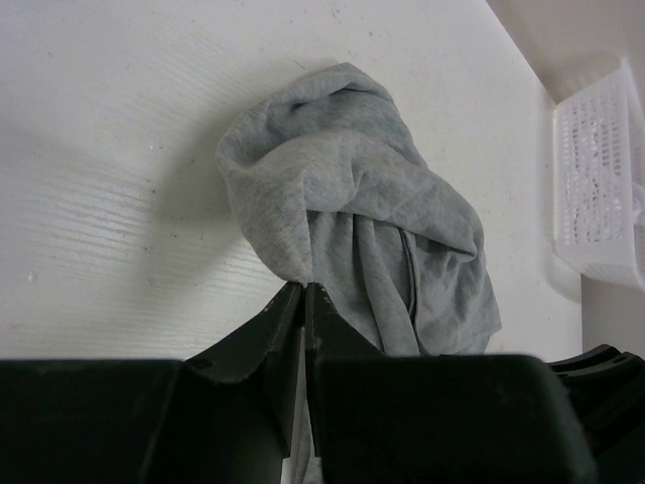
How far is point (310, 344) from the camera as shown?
0.09m

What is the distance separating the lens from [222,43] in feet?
0.77

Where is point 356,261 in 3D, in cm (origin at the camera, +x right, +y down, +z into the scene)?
(2.9, 1.0, 27.7)

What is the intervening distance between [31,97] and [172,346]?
13.0 cm

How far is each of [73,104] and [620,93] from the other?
731mm

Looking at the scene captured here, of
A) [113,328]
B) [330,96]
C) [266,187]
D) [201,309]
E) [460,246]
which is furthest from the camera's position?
[460,246]

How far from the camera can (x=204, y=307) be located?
0.701ft

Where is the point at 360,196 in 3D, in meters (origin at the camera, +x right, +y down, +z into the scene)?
(0.029, -0.033, 0.256)

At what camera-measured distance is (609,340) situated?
2.332 feet

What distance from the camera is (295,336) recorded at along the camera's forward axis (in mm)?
116

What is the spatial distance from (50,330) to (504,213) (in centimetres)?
49.3

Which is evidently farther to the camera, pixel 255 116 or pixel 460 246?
pixel 460 246

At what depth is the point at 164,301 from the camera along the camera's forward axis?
0.654 ft

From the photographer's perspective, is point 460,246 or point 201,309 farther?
point 460,246

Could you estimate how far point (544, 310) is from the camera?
1.879ft

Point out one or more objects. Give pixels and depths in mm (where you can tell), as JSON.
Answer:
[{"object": "basket", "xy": [594, 182], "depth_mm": 593}, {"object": "clothes", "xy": [343, 182]}]

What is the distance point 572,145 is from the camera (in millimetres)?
635

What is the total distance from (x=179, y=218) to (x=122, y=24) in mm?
100
